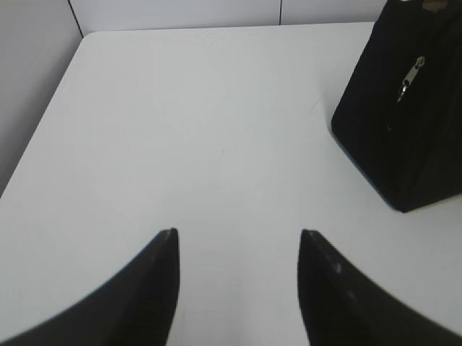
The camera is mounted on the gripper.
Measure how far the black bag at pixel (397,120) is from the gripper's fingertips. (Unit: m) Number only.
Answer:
0.295
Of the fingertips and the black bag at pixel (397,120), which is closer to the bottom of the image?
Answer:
the fingertips
